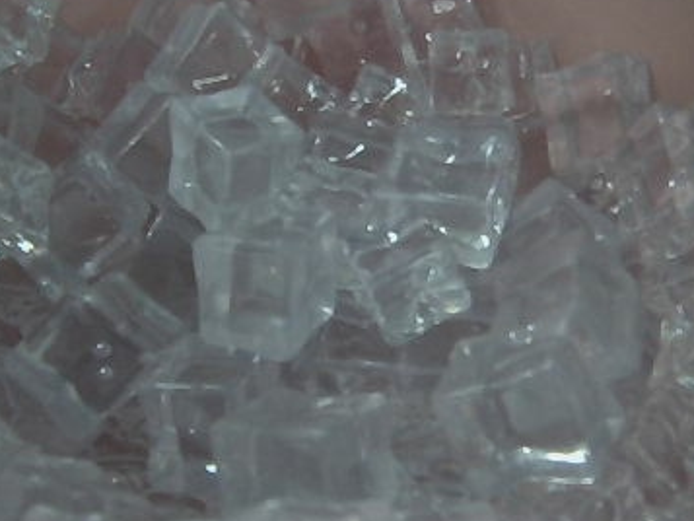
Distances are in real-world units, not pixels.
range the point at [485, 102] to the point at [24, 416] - 12.1 centimeters
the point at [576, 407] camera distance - 15.4 centimeters
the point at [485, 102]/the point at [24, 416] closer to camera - The point at [24, 416]
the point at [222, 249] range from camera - 17.4 centimeters
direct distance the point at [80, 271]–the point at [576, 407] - 10.3 centimeters
